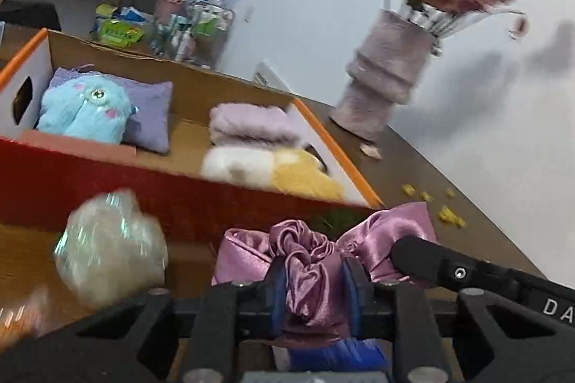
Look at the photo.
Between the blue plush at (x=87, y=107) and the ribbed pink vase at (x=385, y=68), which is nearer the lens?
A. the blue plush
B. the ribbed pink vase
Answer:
A
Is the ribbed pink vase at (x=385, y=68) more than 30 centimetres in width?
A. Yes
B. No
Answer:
B
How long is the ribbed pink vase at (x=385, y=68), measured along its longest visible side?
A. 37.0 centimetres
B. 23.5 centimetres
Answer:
B
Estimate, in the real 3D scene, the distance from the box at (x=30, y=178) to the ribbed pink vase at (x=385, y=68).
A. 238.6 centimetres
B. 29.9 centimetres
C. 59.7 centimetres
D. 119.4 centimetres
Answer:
C
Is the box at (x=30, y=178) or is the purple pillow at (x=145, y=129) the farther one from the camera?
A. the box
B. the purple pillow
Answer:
B
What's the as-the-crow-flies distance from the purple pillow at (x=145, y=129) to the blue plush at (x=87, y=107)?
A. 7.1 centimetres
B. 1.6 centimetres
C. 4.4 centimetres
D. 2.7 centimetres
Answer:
A
